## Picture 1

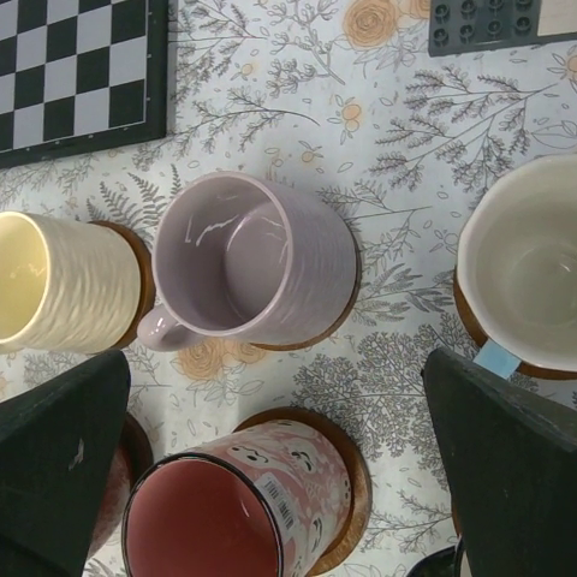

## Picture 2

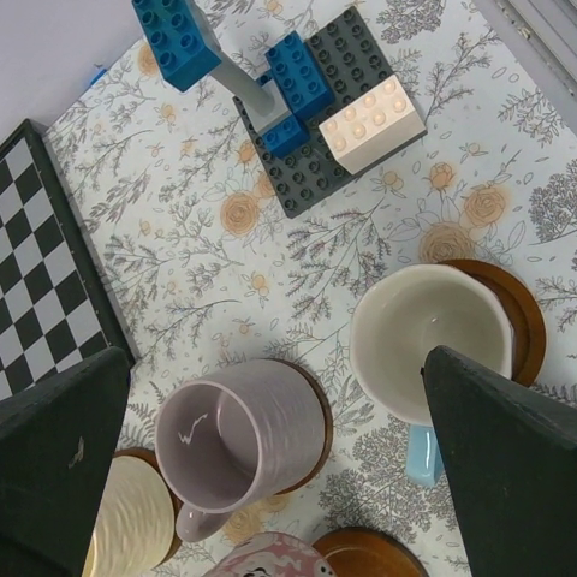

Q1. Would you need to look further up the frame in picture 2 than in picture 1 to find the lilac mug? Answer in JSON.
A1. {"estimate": "no"}

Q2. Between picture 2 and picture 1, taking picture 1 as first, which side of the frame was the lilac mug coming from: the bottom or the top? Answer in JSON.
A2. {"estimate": "the top"}

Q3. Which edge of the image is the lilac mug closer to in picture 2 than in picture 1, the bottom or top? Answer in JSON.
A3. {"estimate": "bottom"}

